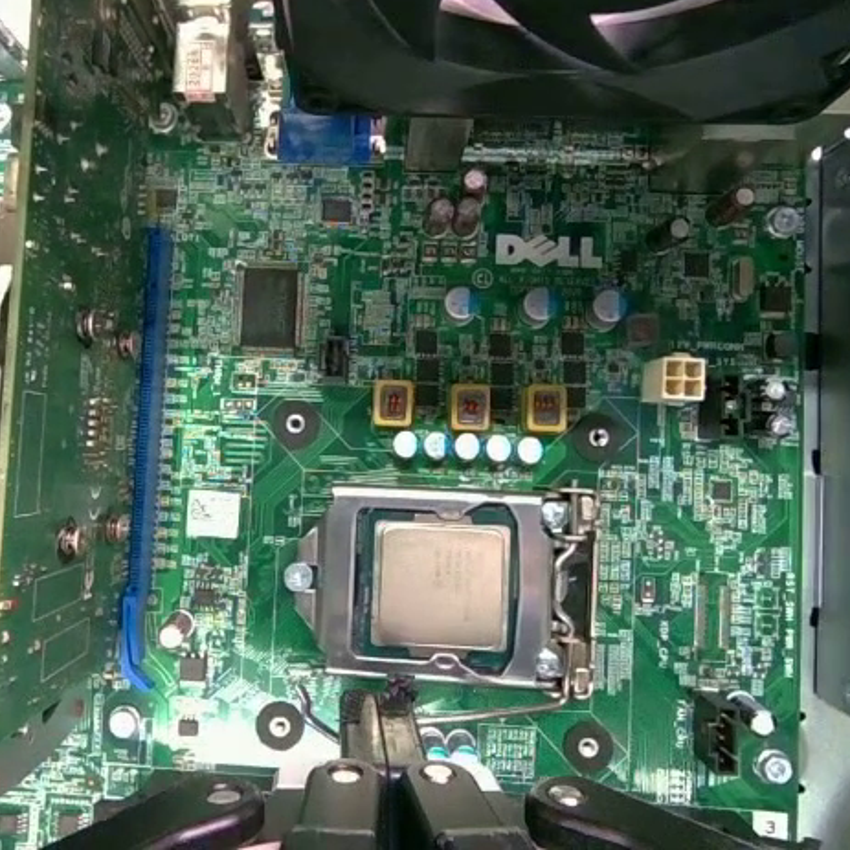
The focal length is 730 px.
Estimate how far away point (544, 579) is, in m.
0.175
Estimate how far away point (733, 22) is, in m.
0.116
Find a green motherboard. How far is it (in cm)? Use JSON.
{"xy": [316, 298], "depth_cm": 18.5}
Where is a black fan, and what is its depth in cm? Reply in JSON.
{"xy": [516, 43], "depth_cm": 12.4}
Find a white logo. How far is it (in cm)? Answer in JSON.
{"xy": [513, 248], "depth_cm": 18.3}
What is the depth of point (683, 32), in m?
0.121
